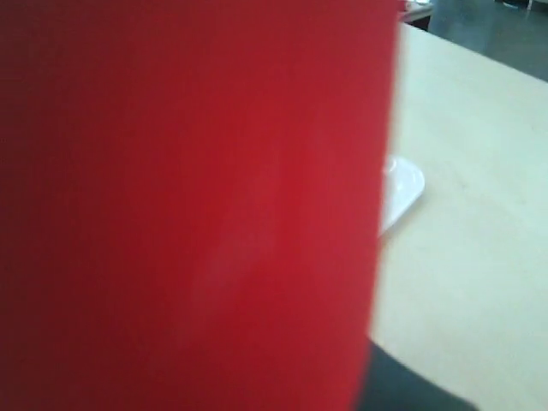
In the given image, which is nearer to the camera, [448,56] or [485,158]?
[485,158]

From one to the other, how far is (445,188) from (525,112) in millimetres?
159

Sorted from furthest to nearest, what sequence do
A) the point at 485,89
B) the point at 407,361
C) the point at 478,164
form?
the point at 485,89 > the point at 478,164 > the point at 407,361

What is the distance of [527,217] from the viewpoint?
258mm

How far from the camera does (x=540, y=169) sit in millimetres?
301

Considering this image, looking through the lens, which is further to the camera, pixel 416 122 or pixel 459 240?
pixel 416 122

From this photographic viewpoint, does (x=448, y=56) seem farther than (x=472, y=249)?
Yes

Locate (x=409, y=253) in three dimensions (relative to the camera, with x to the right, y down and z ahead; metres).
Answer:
(0.076, 0.036, 0.237)

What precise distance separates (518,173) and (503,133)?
64 millimetres

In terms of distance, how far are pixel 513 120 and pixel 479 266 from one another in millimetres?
200

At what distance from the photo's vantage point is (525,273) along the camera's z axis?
0.725 feet

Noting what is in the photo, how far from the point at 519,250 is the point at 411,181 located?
7.8cm

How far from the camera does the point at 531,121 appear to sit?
36.6cm

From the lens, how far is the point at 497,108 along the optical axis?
39.0 centimetres

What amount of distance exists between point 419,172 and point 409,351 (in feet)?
0.471

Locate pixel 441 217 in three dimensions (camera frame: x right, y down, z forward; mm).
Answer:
(104, 18, 261)

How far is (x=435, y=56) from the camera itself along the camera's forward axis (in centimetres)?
53.2

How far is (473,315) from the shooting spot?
20.1cm

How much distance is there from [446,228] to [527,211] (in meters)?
0.055

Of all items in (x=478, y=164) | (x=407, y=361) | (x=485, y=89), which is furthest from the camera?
(x=485, y=89)

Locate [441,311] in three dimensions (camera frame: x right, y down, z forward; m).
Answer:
(0.081, 0.059, 0.204)

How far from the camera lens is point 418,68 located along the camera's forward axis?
0.496 m

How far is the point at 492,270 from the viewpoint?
0.224m
